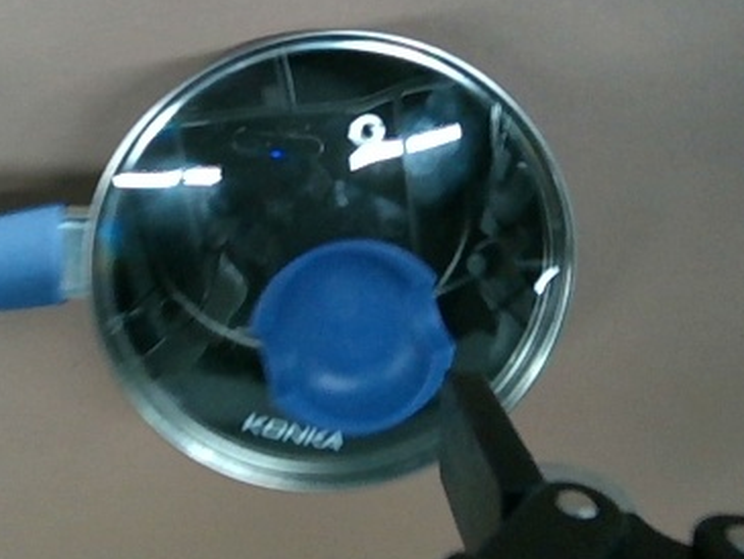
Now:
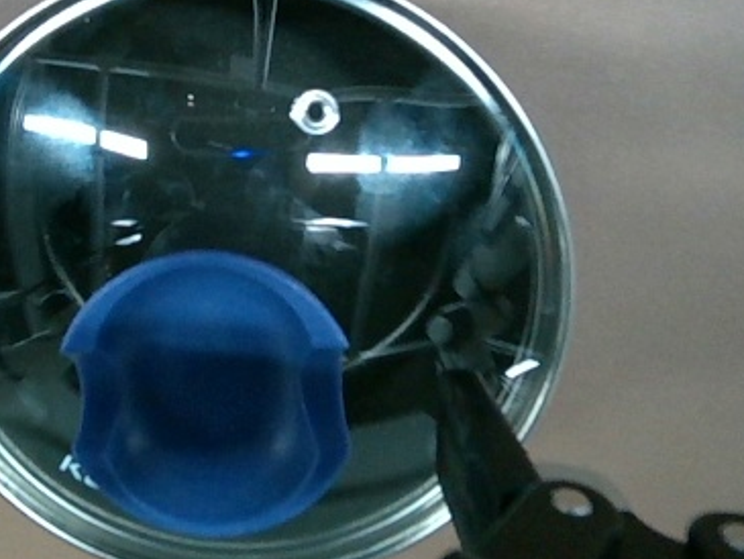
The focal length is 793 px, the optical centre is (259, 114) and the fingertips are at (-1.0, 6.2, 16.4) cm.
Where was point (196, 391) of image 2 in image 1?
[345, 339]
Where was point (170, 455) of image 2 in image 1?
[336, 386]
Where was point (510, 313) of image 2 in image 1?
[528, 236]
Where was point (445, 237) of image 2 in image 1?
[468, 194]
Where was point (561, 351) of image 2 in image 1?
[573, 254]
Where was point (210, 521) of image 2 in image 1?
[375, 419]
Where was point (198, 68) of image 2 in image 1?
[244, 107]
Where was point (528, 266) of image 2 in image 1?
[535, 196]
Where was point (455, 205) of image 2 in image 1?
[472, 168]
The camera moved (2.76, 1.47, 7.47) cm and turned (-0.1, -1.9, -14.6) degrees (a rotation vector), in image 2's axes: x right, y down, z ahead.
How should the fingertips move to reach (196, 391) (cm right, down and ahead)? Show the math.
Match in image 1: (345, 339)
Lens distortion: small
Without the rotation = (345, 339) rotated by (0.1, 1.9, 14.6) degrees = (312, 356)
Shift in x = 312 - 196 = 116 px
Pixels from centre = 312 - 259 = 53 px
Depth = (focal length · move right - pixels from centre · move ahead) / shift = (793 · 2.76 - 53 · 7.47) / 116 = (2188.68 - 395.91) / 116 = 1792.77 / 116 = 15.5 cm
Right of the camera = (x - centre x) · depth / focal length = (196 - 259) · 15.5 / 793 = -1.2 cm
Down from the camera = (y - centre y) · depth / focal length = (391 - 114) · 15.5 / 793 = 5.4 cm
From the fingertips = (right, down, depth) - fingertips = (-1.2, 5.4, 15.5) - (-1.0, 6.2, 16.4) = (-0.2, -0.8, -0.9) cm
Between the fingers? yes
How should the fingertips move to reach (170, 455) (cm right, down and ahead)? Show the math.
Match in image 1: (336, 386)
Lens distortion: small
Without the rotation = (336, 386) rotated by (0.1, 1.9, 14.6) degrees = (291, 399)
Shift in x = 291 - 170 = 121 px
Pixels from centre = 291 - 259 = 32 px
Depth = (focal length · move right - pixels from centre · move ahead) / shift = (793 · 2.76 - 32 · 7.47) / 121 = (2188.68 - 239.04) / 121 = 1949.64 / 121 = 16.1 cm
Right of the camera = (x - centre x) · depth / focal length = (170 - 259) · 16.1 / 793 = -1.8 cm
Down from the camera = (y - centre y) · depth / focal length = (455 - 114) · 16.1 / 793 = 6.9 cm
From the fingertips = (right, down, depth) - fingertips = (-1.8, 6.9, 16.1) - (-1.0, 6.2, 16.4) = (-0.8, 0.7, -0.3) cm
Between the fingers? yes
